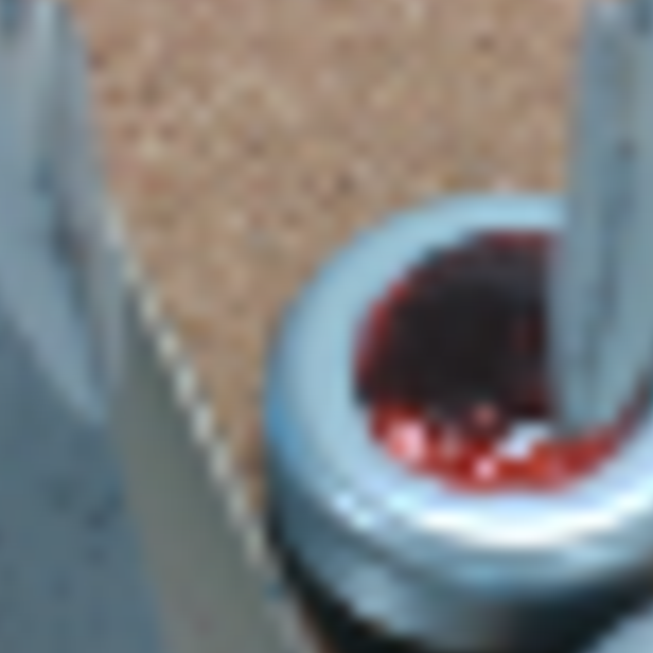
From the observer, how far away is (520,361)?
0.244 m

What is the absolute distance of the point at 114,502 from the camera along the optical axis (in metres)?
1.493

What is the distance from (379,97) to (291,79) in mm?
17

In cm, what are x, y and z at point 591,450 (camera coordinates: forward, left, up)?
(23.8, -3.4, -1.6)

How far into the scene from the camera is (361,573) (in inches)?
9.54

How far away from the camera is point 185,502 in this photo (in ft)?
1.175

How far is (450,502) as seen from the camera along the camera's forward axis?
0.236m

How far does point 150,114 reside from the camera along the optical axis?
0.338 metres

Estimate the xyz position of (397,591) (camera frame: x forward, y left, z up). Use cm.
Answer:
(24.0, -0.9, -3.4)

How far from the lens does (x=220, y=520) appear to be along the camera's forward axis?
0.309 m

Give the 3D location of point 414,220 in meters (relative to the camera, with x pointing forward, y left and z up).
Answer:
(0.264, -0.013, 0.015)

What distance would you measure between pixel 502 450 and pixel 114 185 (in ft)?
0.380

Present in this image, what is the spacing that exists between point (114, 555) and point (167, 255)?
1.245m

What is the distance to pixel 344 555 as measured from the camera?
242mm

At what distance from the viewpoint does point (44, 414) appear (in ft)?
4.563

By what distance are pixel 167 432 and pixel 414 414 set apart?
11.0cm

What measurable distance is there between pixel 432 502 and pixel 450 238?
0.139 feet

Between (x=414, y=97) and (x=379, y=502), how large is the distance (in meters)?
0.118
